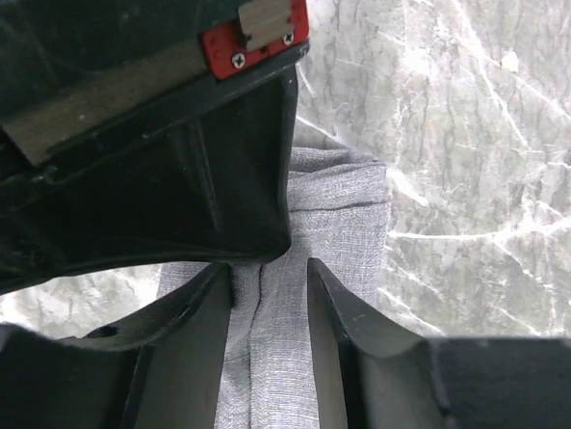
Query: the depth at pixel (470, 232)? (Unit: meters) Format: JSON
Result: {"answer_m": 0.19}
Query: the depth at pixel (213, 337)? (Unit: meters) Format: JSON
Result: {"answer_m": 0.11}
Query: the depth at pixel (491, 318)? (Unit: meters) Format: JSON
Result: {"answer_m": 0.20}
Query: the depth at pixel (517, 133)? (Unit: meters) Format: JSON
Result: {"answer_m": 0.19}
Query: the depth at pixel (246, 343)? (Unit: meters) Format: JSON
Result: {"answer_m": 0.18}
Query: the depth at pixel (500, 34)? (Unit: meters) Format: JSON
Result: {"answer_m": 0.18}
